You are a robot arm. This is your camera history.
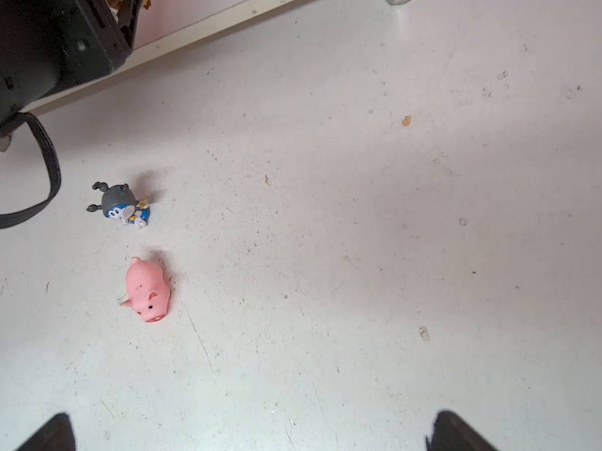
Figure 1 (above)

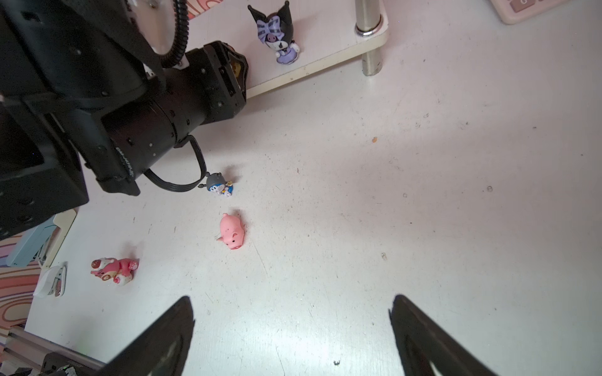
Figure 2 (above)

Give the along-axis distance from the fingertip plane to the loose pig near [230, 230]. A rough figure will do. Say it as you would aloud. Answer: eighteen centimetres
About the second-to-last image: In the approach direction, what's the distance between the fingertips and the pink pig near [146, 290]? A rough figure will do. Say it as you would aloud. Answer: eighteen centimetres
